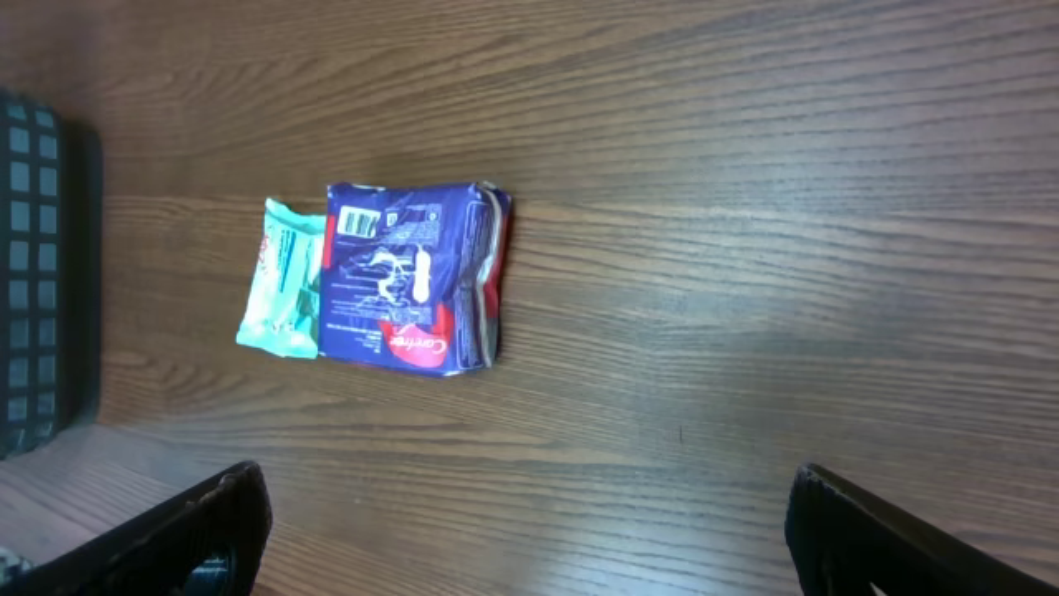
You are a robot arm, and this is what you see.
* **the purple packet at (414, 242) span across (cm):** 12.2
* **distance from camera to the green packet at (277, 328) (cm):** 42.9
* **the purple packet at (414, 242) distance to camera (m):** 0.347
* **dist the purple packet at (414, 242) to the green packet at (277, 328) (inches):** 6.4
